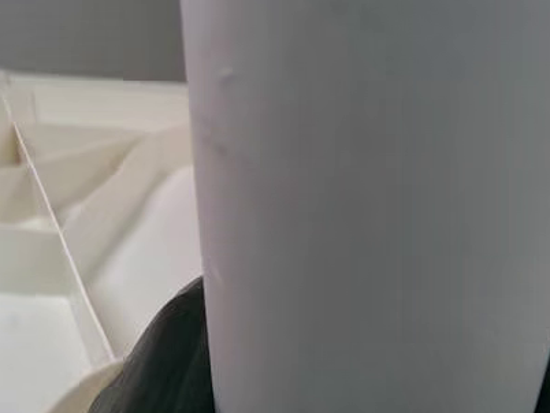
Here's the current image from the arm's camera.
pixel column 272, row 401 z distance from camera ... 2.2 inches
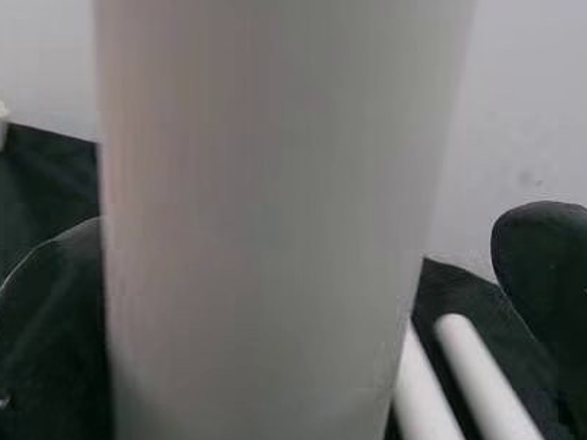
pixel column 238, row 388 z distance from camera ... 2.5 inches
